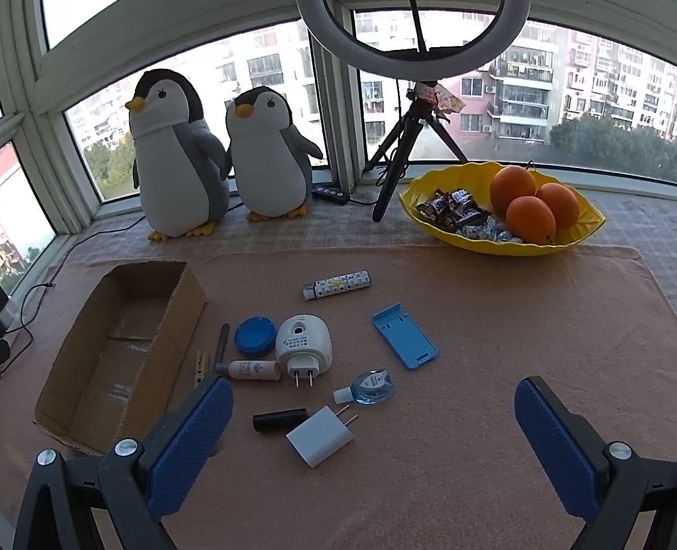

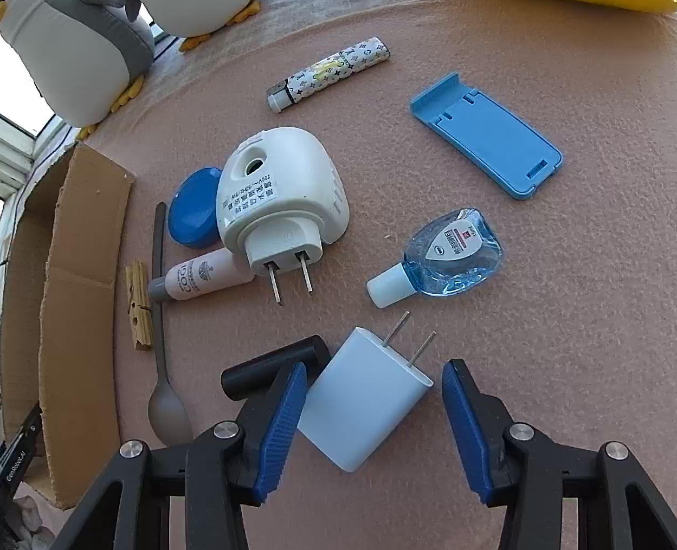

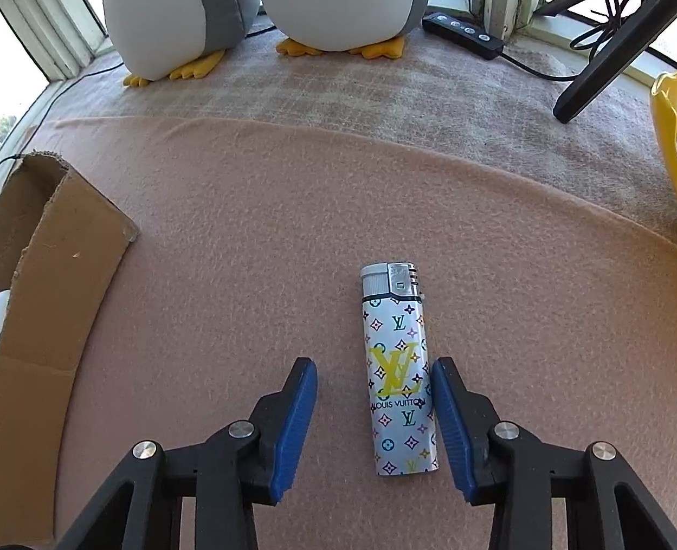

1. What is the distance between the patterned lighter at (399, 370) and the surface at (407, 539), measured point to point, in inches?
2.8
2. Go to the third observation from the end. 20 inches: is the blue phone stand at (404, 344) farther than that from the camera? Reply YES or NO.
NO
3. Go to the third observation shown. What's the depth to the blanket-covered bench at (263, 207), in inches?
6.6
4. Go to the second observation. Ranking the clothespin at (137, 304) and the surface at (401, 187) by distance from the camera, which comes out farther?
clothespin at (137, 304)
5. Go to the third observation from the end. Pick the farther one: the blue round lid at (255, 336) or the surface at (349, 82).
surface at (349, 82)
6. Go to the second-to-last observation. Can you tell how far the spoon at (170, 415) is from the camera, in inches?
6.4
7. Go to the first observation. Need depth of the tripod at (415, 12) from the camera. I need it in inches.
11.6
